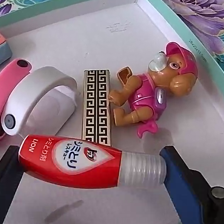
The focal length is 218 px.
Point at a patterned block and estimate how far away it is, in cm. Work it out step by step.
Location: (97, 110)
Edge pixels: (83, 107), (109, 107)
Size in the image = 109 − 83 = 26 px
Actual size ≈ 1.9 cm
Depth = focal length × actual size ÷ size in the image = 218 × 1.9 ÷ 26 = 15.9 cm
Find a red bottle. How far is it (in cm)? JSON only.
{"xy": [76, 162], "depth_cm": 10.0}
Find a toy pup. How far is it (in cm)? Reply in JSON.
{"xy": [151, 92], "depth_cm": 15.0}
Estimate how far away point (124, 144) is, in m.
0.155
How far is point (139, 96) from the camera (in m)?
0.150
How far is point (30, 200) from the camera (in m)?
0.138
